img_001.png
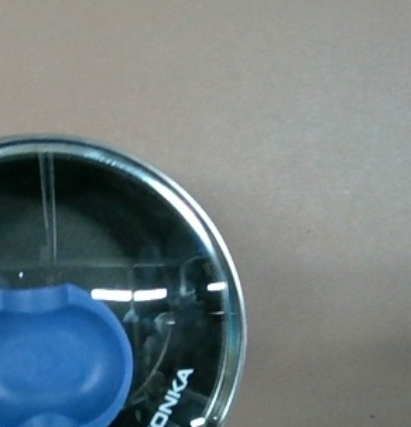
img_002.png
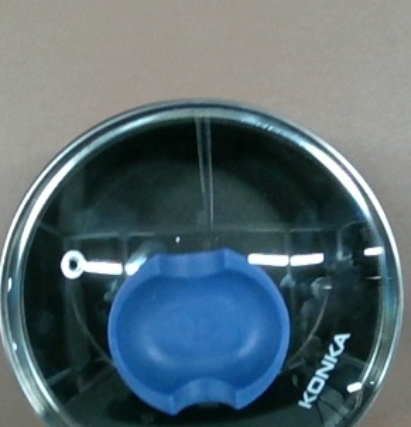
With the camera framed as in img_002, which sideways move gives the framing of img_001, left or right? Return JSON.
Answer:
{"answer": "right"}
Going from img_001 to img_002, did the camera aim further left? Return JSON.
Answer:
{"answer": "yes"}
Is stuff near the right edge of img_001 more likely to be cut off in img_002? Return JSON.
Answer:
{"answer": "yes"}
